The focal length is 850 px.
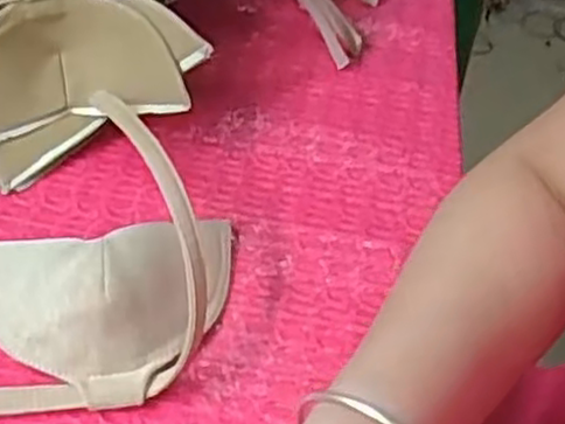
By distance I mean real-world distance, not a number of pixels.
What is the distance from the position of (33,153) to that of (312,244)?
15.2 centimetres

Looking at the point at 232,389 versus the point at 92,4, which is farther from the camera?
the point at 92,4

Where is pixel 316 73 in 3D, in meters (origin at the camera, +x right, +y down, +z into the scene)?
(0.021, -0.083, 0.507)

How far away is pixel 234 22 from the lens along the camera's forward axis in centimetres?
52.9

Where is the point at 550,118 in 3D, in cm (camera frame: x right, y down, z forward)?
(11.2, -3.9, 36.0)

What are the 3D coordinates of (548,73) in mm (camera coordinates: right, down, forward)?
(565, -297, 1821)

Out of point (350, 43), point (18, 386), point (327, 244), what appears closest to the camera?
point (18, 386)

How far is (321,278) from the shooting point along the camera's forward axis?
0.407 meters

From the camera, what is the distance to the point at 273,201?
0.437 meters

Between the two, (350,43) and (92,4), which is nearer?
(92,4)

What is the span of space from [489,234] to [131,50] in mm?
208

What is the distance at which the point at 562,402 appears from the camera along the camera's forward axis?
17.90 inches

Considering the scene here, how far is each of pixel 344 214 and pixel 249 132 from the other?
7.5 cm

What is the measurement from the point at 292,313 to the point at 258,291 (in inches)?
0.74

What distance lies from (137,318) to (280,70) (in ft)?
0.671

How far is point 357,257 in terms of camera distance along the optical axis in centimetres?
41.6

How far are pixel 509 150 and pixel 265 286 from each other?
0.413ft

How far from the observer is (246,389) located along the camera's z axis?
1.203 ft

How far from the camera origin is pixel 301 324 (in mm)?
390

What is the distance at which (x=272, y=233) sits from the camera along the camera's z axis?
1.383 feet

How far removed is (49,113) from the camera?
44.2 cm

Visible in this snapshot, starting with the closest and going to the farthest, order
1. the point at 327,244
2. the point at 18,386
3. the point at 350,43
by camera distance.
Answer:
the point at 18,386 < the point at 327,244 < the point at 350,43
